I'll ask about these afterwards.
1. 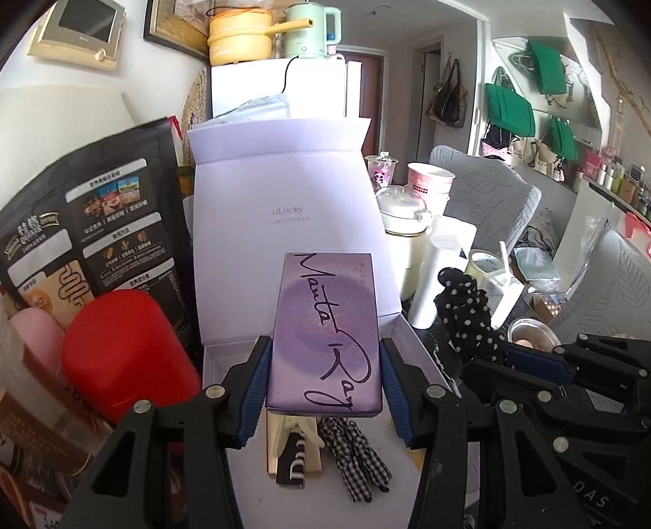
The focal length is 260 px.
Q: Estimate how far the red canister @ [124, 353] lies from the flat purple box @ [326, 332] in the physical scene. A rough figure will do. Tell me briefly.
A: Roughly 0.13 m.
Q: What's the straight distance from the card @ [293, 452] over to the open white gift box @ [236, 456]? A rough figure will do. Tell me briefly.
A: They're about 0.09 m apart.
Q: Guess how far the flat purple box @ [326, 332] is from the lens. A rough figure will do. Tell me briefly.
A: Depth: 0.12 m.
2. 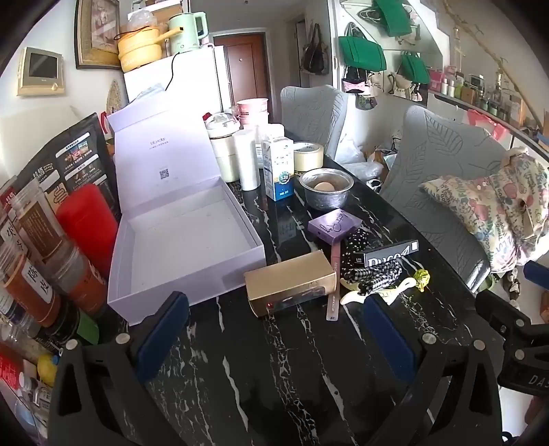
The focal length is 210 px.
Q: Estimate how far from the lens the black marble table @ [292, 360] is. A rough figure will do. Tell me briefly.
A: The black marble table @ [292, 360] sits about 0.20 m away.
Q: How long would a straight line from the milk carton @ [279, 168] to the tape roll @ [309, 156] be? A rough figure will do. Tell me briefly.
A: About 0.15 m.
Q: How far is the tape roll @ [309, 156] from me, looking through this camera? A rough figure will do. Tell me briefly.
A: It's roughly 0.49 m from the lens.
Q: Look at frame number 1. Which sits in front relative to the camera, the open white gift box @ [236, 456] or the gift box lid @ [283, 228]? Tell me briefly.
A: That's the open white gift box.
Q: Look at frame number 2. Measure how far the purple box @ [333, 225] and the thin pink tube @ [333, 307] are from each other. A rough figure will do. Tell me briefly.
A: I'd say 0.13 m.
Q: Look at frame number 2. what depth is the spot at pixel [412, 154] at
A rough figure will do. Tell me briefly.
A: Roughly 0.46 m.
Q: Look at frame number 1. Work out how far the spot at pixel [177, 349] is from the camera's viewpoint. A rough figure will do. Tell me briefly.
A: The camera is 0.17 m from the spot at pixel [177, 349].
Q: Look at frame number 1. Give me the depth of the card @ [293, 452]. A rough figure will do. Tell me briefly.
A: Depth: 0.14 m.
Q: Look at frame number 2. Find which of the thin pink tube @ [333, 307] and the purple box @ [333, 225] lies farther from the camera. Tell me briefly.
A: The purple box, it's more distant.
